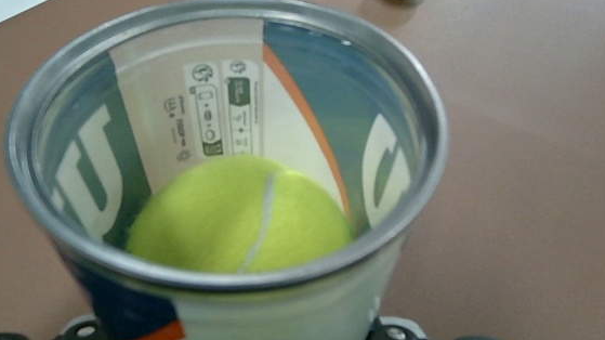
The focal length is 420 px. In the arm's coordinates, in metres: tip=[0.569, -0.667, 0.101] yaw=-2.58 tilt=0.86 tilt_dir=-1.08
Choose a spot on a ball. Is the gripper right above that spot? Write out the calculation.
Ball: pixel (240, 217)
Where the gripper would land: (248, 305)
Offset right in the picture ≈ -0.004 m
Offset up in the picture ≈ 0.017 m
Picture right, in the arm's axes = (cos(yaw), sin(yaw)) = (cos(-2.58), sin(-2.58)) = (-0.846, -0.533)
Picture up, in the arm's axes = (-sin(yaw), cos(yaw)) = (0.533, -0.846)
Move = offset right * picture right + offset up * picture up = -0.004 * (-0.846, -0.533) + 0.017 * (0.533, -0.846) = (0.012, -0.012) m
Target = tip + move = (0.569, -0.667) + (0.012, -0.012) = (0.581, -0.679) m
Length of the move = sqrt(0.012^2 + (-0.012)^2) = 0.017 m
Lined up (within 0.02 m)? 0.017 < 0.02, so yes
